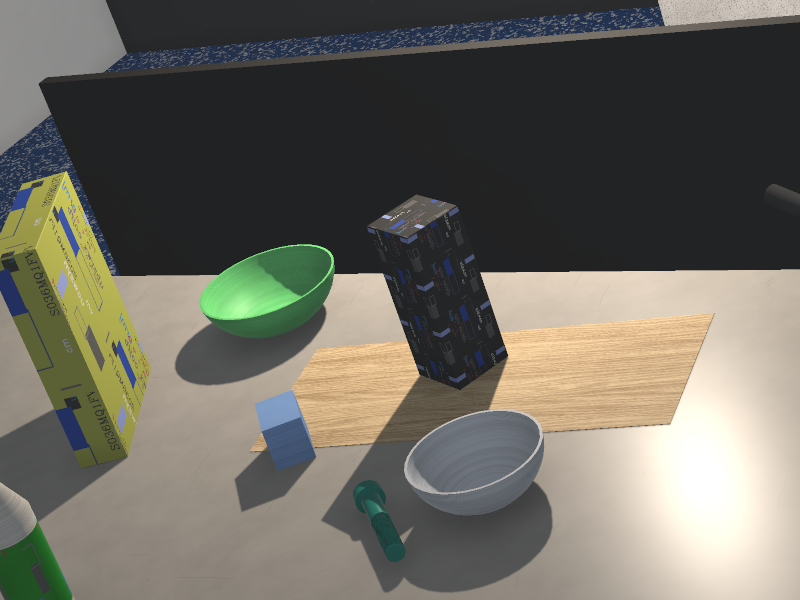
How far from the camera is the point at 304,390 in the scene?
233.9 centimetres

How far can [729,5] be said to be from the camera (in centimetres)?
340.1

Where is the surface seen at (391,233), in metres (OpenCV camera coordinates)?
(-0.009, -0.069, 2.168)

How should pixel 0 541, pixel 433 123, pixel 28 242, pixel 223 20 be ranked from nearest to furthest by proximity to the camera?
pixel 0 541, pixel 28 242, pixel 433 123, pixel 223 20

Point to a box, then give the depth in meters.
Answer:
[438,291], 2.186 meters

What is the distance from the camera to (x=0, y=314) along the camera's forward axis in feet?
9.147

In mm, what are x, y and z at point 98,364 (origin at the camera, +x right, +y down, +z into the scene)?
(-334, 72, 2318)

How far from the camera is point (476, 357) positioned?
2235 mm

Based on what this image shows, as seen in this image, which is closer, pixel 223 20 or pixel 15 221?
pixel 15 221

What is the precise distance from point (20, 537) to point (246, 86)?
0.965 m

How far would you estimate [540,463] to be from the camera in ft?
6.552

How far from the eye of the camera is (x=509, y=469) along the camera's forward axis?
81.01 inches

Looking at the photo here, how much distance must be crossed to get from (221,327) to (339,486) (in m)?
0.383

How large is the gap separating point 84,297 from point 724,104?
0.780 meters

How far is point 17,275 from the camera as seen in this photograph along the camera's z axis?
2229 millimetres

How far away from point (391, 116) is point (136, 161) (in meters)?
0.465

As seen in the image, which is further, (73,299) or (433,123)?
(433,123)

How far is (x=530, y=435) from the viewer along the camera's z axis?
2046mm
